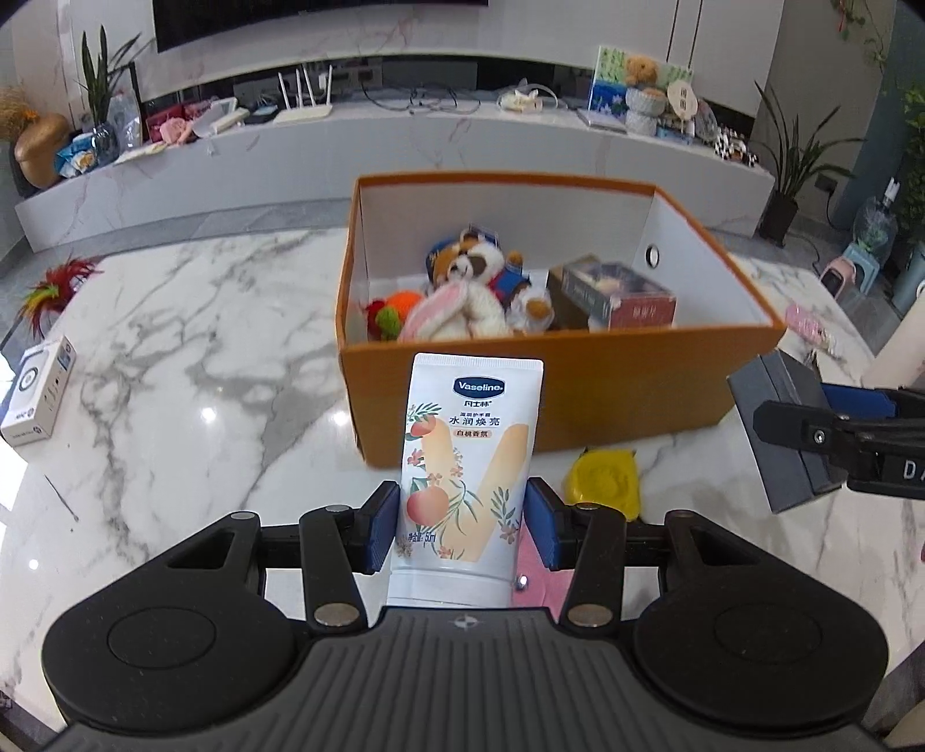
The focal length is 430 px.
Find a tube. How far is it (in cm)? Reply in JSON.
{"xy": [469, 462], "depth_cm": 14.1}
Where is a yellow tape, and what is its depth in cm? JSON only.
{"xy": [603, 479], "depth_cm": 27.0}
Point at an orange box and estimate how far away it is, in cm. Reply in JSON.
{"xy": [578, 393], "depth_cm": 25.2}
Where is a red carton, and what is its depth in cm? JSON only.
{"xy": [625, 295], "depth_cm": 27.5}
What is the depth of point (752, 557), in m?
0.071
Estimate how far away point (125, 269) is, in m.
0.442
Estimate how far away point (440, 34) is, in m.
1.124
